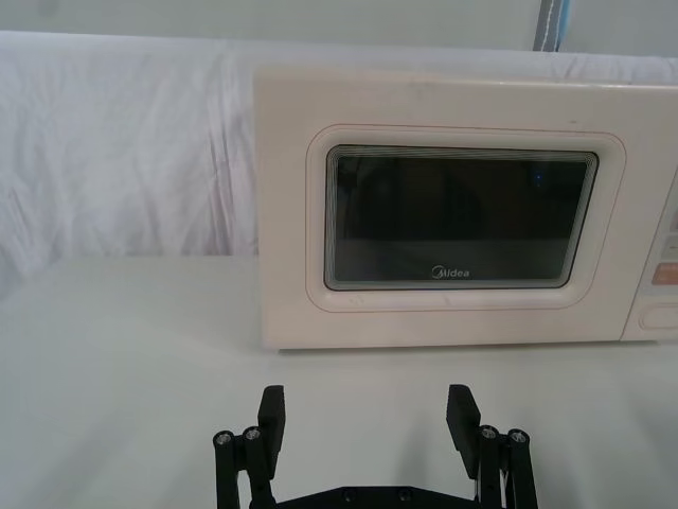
[request] i need the depth for the surface at (593, 397)
Answer in cm. A rough figure will do. Leave out the unit.
[reply] 35
[request] What's the z-distance of the surface at (474, 124) from the camera, in cm? A rough figure will do. Leave out the unit.
[reply] 32
[request] Give me the depth of the surface at (123, 217). Answer in cm. A rough figure will do. Leave out the unit.
[reply] 66
[request] What is the distance between the camera and the surface at (572, 355), in cm? A rough figure will do. Leave out the unit.
[reply] 40
[request] need distance the surface at (393, 20) to the surface at (111, 318)
Answer in cm. A rough figure will do. Leave out the unit.
[reply] 74
[request] How far is the surface at (572, 355) located from the surface at (474, 124), in cm? A rough figure will do. Leave out the unit.
[reply] 25
